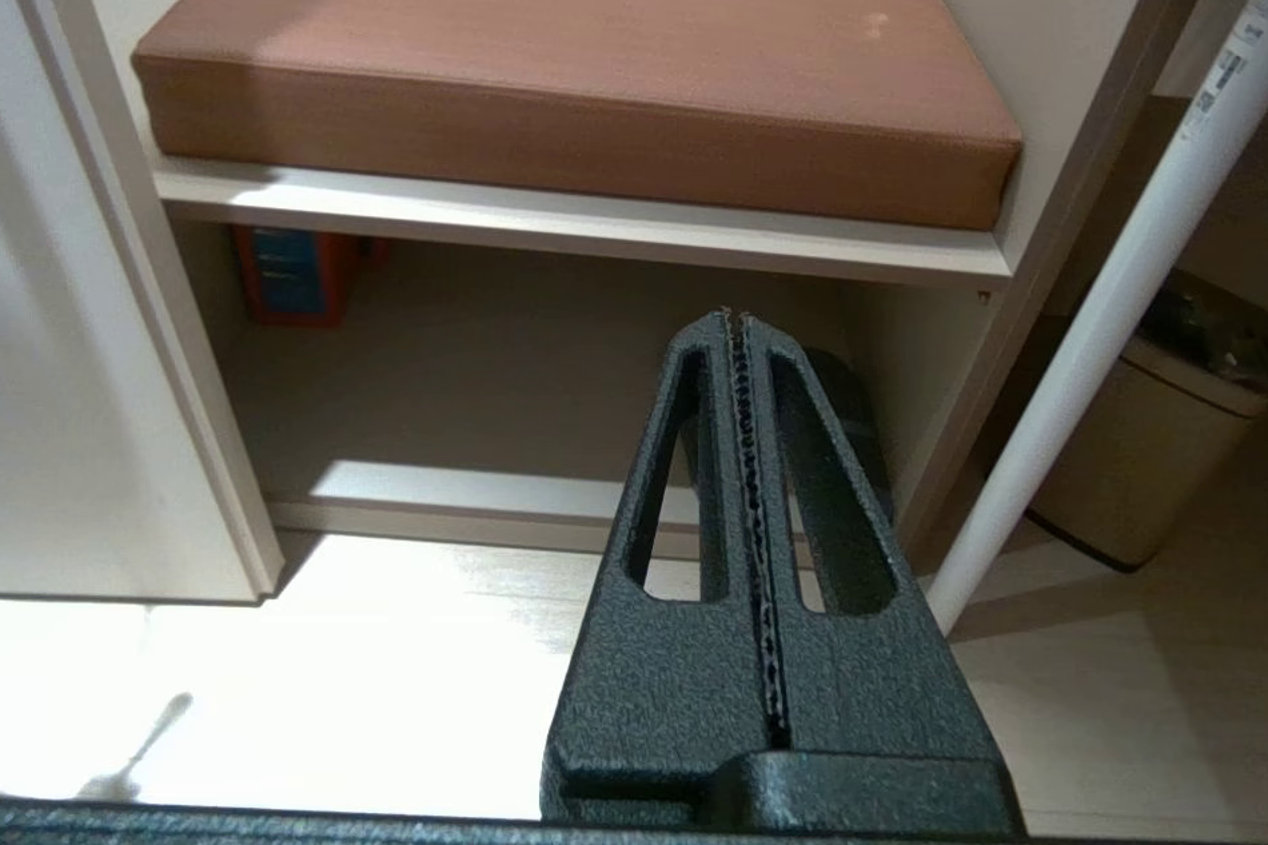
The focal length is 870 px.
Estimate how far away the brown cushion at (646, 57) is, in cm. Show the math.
True size ≈ 64.9 cm
Endpoints: (169, 13), (993, 90)
Size in the image = √((993 - 169)² + (90 - 13)²) = 828 px
Distance = focal length × true size / size in the image = 870 × 64.9 / 828 = 68.2 cm
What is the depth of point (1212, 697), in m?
0.871
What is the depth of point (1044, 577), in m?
0.957
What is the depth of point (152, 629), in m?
0.838
